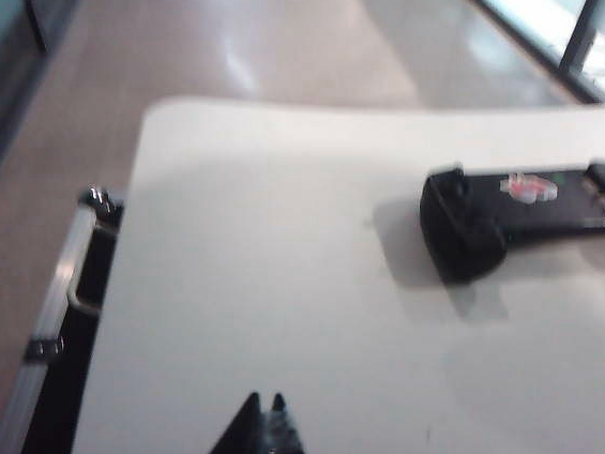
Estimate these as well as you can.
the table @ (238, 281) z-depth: 38.7 centimeters
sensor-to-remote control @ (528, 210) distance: 42.2 centimeters
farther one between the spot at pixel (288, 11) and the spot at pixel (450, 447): The spot at pixel (288, 11)
